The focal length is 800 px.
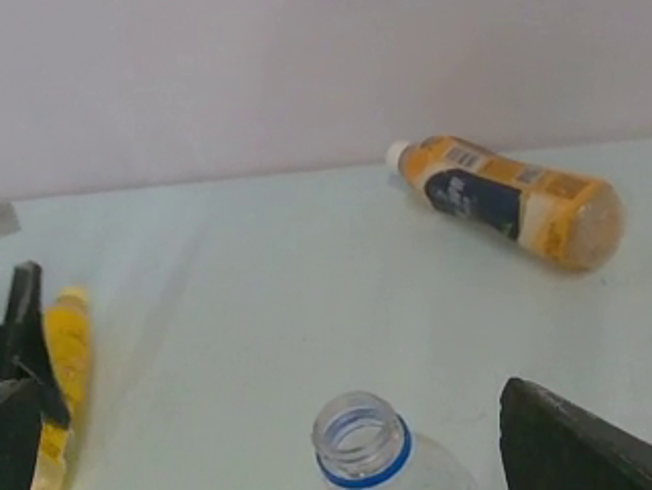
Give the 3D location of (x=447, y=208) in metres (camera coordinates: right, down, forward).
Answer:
(0.098, -0.029, 0.659)

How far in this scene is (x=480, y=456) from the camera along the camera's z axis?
19.47 inches

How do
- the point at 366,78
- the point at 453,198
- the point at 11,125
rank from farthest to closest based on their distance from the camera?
the point at 11,125 → the point at 366,78 → the point at 453,198

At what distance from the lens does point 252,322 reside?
2.151 feet

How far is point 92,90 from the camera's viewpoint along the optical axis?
2.708 ft

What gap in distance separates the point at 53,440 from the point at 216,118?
380mm

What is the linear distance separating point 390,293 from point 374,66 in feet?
0.71

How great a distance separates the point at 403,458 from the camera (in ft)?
0.79

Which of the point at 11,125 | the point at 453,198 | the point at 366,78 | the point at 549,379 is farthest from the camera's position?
the point at 11,125

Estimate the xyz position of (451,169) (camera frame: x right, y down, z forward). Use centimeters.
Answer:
(9.9, -5.9, 64.7)

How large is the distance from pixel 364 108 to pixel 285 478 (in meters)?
0.37

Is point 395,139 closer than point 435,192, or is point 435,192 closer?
point 435,192

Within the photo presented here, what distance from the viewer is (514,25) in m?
0.67

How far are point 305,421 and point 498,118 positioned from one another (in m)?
0.34

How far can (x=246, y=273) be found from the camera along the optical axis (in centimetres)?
70.9

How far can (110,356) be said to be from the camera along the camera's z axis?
67.2 cm

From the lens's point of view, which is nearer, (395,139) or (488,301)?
(488,301)

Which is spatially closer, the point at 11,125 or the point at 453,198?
the point at 453,198

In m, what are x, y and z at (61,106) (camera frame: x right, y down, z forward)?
(-0.285, -0.148, 0.851)

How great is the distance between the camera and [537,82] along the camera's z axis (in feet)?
2.28

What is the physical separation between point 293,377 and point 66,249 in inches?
14.20

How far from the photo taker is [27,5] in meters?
0.78

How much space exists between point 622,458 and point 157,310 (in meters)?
0.63
